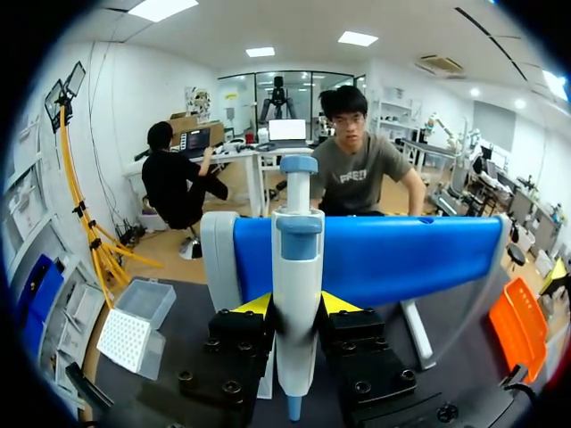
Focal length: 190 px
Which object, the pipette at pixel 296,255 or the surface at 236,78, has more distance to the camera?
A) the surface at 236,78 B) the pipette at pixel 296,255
A

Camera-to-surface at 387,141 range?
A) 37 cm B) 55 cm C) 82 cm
C

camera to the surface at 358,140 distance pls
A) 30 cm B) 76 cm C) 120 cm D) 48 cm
B

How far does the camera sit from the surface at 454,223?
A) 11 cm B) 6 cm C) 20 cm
A

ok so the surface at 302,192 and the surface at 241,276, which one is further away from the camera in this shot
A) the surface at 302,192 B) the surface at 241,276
B

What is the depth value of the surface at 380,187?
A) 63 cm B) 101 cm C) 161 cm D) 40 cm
B

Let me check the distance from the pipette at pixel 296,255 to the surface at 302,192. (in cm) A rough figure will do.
3 cm.

